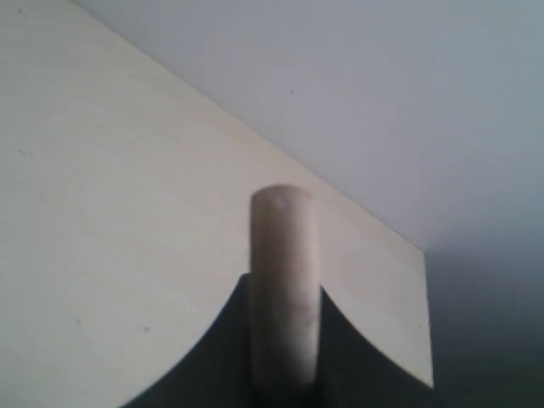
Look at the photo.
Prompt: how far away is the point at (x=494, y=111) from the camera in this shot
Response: 0.462 m

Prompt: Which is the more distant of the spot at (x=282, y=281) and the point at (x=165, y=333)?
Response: The point at (x=165, y=333)

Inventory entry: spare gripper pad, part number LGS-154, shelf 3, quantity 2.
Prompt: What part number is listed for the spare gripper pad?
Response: LGS-154

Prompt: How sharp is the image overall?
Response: Soft and somewhat blurry

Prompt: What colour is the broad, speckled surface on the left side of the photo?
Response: It is a pale beige or cream colour.

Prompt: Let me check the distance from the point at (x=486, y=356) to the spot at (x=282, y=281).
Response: 0.935 m

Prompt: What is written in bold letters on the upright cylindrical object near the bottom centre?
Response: There is no lettering visible on the cylindrical object; it looks plain.

